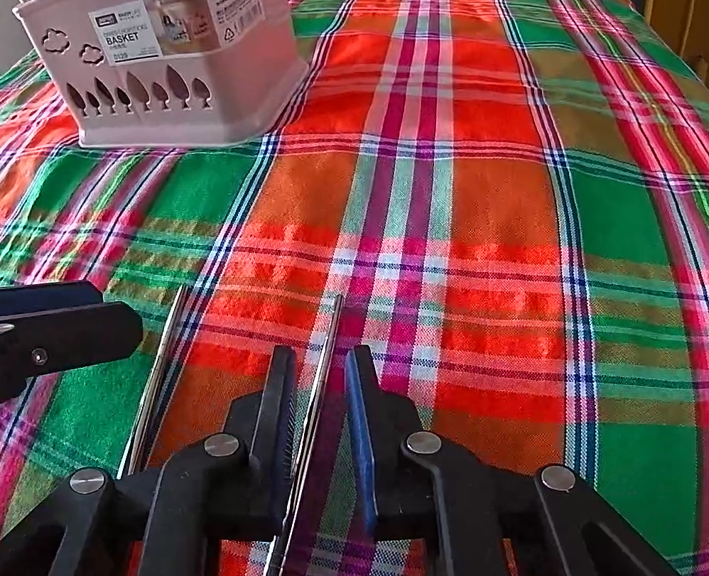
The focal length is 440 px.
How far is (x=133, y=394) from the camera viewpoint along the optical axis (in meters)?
0.137

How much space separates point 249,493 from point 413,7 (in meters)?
0.367

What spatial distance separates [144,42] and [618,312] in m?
0.236

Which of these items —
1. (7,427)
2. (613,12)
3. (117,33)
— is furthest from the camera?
(613,12)

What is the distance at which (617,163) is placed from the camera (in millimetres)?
174

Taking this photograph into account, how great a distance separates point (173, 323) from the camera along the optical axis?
0.151m

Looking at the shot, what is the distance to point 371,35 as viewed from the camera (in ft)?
0.896

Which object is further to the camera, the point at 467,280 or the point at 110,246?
the point at 110,246

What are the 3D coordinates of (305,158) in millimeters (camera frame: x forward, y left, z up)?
(196, 23, 60)

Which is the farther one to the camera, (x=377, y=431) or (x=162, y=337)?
(x=162, y=337)

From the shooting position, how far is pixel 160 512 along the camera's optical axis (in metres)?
0.059

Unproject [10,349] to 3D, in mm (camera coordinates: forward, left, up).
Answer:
(85, 86, -18)

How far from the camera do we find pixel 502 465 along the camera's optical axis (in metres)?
0.114

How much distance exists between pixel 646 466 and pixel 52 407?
0.207 meters

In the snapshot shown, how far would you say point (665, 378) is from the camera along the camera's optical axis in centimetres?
11.8

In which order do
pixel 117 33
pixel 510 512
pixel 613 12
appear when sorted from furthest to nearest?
pixel 613 12, pixel 117 33, pixel 510 512

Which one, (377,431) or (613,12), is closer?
(377,431)

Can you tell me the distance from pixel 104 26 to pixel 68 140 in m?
0.110

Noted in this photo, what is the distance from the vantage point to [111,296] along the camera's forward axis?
0.162 metres

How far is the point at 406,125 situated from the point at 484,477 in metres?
0.173

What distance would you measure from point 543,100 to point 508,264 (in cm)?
11.9

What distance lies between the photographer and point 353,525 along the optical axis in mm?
109

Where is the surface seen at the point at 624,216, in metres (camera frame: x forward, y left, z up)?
(0.156, -0.114, 0.027)
